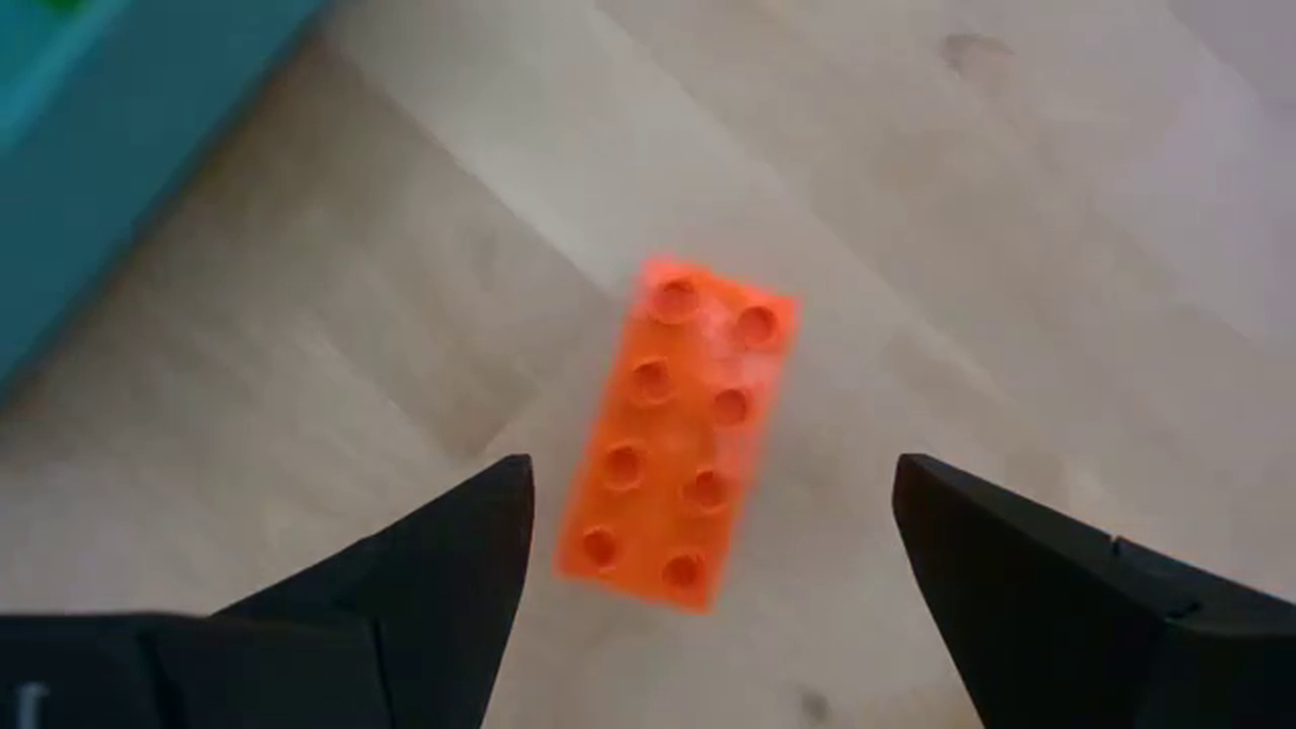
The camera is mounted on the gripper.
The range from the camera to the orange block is 12.6 cm.
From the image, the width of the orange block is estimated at 3.1 cm.
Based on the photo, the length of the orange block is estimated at 6.3 cm.
